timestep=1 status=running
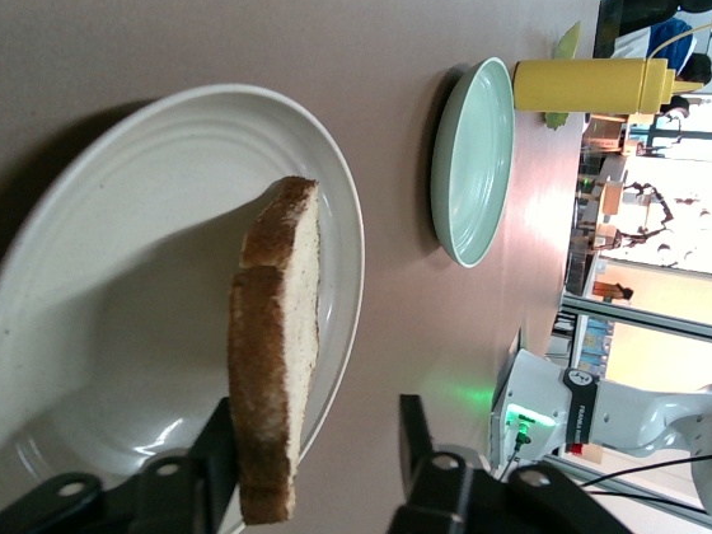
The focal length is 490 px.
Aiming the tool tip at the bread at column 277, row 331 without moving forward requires 0.9 centimeters left and 4.1 centimeters up.
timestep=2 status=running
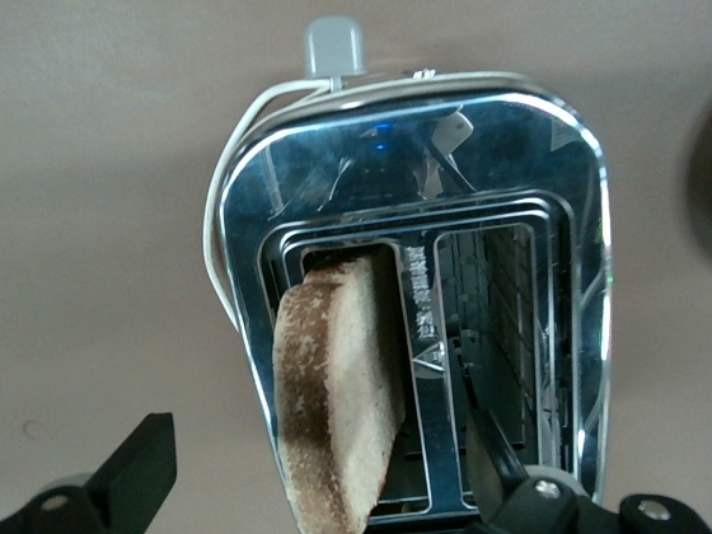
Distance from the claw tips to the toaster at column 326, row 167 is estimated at 8.8 centimeters.
